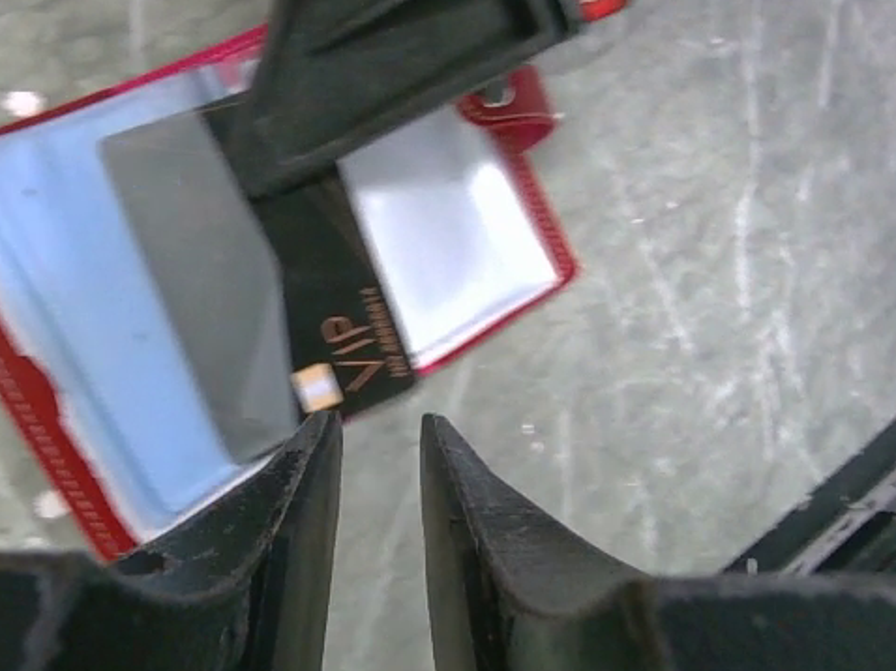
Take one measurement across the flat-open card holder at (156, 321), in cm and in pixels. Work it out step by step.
True size ≈ 9.9 cm
Edge pixels: (158, 72), (357, 414)
Size in the image = √((357 - 158)² + (414 - 72)²) = 396 px
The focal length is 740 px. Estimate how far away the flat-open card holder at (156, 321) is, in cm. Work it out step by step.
Depth = focal length · true size / size in the image = 740 · 9.9 / 396 = 18.5 cm
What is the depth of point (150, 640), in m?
0.042
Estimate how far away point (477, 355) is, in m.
0.225
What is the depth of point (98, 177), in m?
0.170
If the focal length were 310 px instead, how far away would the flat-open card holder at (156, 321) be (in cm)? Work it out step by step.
Depth = focal length · true size / size in the image = 310 · 9.9 / 396 = 7.8 cm
